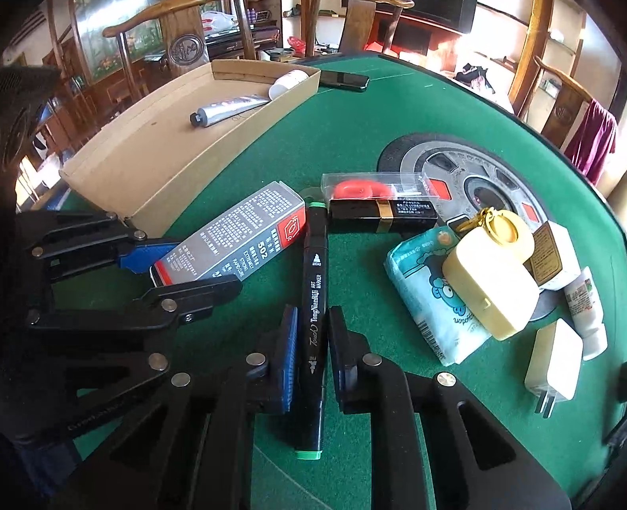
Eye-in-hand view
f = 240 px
Taking depth into account, the point at (190, 433) and the point at (317, 174) are 7.5 inches apart.
The distance between the lens and the point at (317, 174) is 7.7 inches.
From the viewpoint of this photo, the point at (496, 364) is 4.4 inches away.
The distance separating the point at (295, 279) and the point at (217, 234) is roughly 2.1 inches.
The point at (295, 279) lies at roughly 5.7 inches from the camera.
